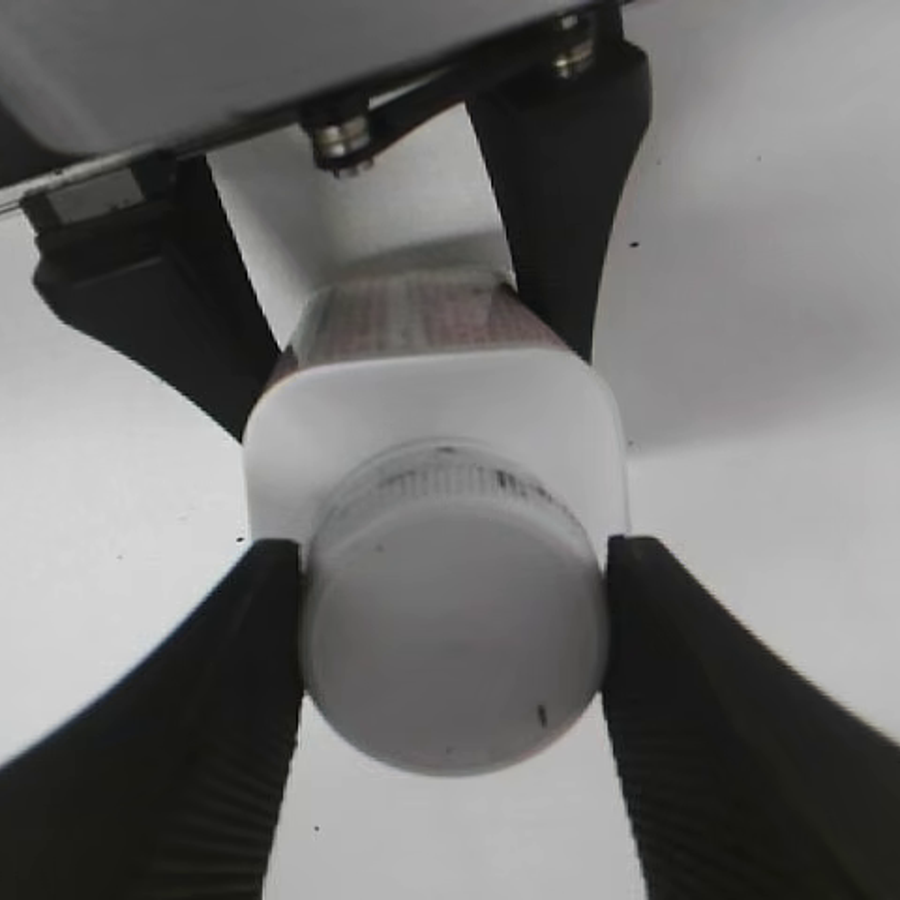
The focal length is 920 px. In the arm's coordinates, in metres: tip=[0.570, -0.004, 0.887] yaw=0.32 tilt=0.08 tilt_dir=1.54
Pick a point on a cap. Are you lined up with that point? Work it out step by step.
Cap: pixel (452, 645)
Spot straight below the gripper: (456, 609)
Error right in the image ≈ -0.002 m
Error up in the image ≈ 0.002 m
Image right, in the arm's axes = (cos(yaw), sin(yaw)) = (cos(0.32), sin(0.32)) = (0.949, 0.315)
Image up, in the arm's axes = (-sin(yaw), cos(yaw)) = (-0.315, 0.949)
Move = error right × image right + error up × image up = -0.002 × (0.949, 0.315) + 0.002 × (-0.315, 0.949) = (-0.003, 0.001) m
Goal = tip + move = (0.570, -0.004) + (-0.003, 0.001) = (0.567, -0.003) m
Length of the move = √((-0.003)² + 0.001²) = 0.003 m
Lined up (within 0.02 m)? 0.003 < 0.02, so yes
